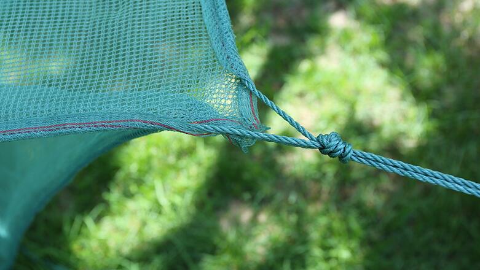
Input: Where along the depth axis is the knot in rope at (335,146), counting from the camera, in centimetres?
Output: 47.7cm
Input: Estimate how far the knot in rope at (335,146) lies from the spot at pixel (169,97) in the physical scene. Answer in centimetres.
Output: 11.9cm
Input: Quick one: depth of the spot at pixel (96,19), in centimetres?
Output: 54.9cm
Input: Depth estimate for the spot at pixel (162,92), please. Answer in centimetres.
Output: 51.1cm
Input: What's the distance to the spot at pixel (199,99) from the camera position, in centimetres?
Output: 50.4cm
